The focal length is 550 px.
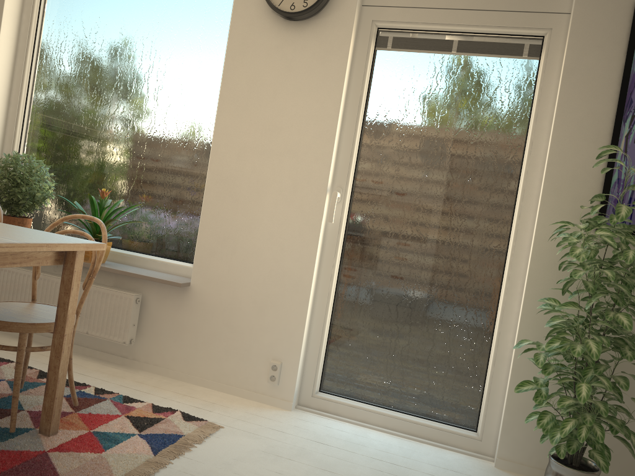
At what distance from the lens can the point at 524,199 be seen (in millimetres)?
2532

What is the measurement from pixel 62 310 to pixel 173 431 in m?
0.68

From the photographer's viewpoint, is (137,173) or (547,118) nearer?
(547,118)

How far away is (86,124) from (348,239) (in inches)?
71.5

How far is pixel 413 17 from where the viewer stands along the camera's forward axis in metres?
2.70

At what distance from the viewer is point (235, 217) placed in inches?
113

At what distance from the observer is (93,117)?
3.36m

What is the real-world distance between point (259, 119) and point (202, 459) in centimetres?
164

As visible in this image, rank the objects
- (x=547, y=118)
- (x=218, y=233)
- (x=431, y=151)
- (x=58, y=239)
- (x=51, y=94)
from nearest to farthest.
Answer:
(x=58, y=239)
(x=547, y=118)
(x=431, y=151)
(x=218, y=233)
(x=51, y=94)

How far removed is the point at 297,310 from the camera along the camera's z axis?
2.76 m

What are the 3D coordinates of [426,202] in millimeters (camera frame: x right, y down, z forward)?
(534, -155, 2699)

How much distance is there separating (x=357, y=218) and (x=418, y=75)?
767 millimetres

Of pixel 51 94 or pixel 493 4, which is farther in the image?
pixel 51 94

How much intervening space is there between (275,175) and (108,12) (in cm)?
158

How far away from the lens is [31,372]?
8.79 feet

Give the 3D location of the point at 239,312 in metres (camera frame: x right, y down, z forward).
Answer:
(-0.41, 0.41, 2.86)

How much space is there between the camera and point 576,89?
7.88ft

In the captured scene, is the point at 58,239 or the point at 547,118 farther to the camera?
the point at 547,118

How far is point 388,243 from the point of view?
2.75 metres

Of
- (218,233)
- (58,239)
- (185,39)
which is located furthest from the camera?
(185,39)

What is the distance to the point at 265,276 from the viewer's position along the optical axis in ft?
9.24

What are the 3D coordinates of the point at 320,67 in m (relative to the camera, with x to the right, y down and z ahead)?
(0.01, -0.83, 2.75)

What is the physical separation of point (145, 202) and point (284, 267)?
103 cm
